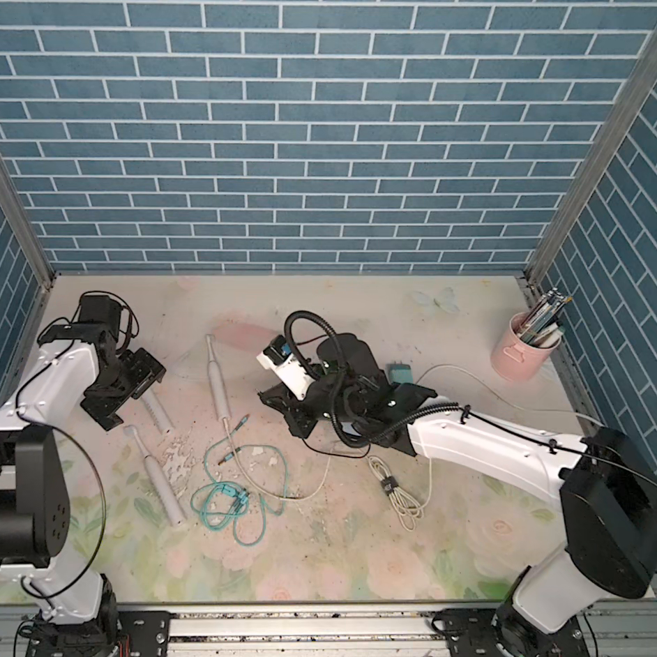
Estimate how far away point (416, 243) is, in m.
1.211
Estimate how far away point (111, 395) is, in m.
0.775
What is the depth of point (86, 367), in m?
0.629
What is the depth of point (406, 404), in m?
0.633
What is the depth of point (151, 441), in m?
0.954
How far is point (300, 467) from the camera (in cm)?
92.7
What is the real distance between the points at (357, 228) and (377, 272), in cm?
15.4
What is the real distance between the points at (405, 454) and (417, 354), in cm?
49.7
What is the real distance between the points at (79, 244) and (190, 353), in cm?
39.4
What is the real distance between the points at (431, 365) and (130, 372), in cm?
61.7
